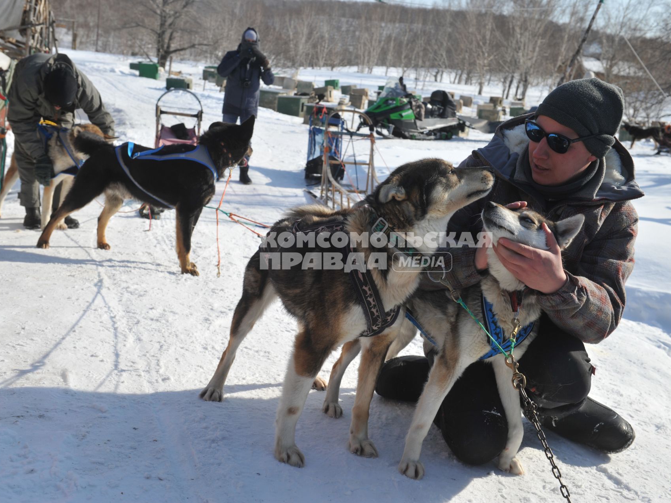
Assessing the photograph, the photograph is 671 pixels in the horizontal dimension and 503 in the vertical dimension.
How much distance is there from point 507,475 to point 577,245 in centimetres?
100

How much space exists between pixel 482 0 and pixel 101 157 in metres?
46.2

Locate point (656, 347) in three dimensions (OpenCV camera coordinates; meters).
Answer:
(2.18, 0.65, 3.75)

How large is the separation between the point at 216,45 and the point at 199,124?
3424 cm

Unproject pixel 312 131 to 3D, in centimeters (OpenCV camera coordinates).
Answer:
(-36, -189, 876)

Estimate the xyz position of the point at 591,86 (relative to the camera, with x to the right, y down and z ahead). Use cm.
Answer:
(105, -68, 227)

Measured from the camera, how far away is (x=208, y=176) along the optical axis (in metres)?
4.50

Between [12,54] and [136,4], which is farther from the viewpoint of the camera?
[136,4]

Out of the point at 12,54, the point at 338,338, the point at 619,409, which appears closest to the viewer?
the point at 338,338

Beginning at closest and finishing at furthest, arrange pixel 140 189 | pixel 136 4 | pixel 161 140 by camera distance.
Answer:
pixel 140 189
pixel 161 140
pixel 136 4

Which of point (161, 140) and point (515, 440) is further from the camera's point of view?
point (161, 140)

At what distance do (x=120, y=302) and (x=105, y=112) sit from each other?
2.63 meters

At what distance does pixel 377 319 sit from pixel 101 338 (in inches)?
69.4

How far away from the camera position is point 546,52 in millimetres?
39472

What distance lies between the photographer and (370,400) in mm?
2311

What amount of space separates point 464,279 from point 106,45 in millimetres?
54750

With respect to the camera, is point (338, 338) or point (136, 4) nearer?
point (338, 338)

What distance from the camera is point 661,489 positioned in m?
2.23

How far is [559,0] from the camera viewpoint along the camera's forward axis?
32.5 m

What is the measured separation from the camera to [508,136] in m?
2.68

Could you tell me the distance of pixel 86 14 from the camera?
5529cm

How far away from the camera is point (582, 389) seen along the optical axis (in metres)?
2.24

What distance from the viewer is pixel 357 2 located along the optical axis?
261 feet
